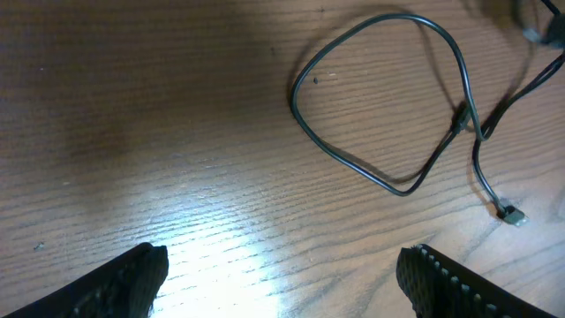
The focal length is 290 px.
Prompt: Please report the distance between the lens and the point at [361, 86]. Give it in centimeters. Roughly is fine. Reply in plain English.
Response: It's about 18 cm away.

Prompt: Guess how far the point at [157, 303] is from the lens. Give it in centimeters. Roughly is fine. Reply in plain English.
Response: 15 cm or so.

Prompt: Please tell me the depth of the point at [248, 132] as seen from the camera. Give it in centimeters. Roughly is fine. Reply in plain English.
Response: The depth is 15 cm.

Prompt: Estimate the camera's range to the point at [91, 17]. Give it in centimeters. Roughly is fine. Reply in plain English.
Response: Close to 12 cm.

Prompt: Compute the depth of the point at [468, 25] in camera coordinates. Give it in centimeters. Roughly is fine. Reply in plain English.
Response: It's 21 cm away.

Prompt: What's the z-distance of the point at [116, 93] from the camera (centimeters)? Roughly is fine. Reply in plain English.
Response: 13 cm, roughly.

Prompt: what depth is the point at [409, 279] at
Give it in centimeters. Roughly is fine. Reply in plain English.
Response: It's 10 cm away.

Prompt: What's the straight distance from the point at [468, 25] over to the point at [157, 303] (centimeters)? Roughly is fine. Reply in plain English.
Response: They're about 27 cm apart.

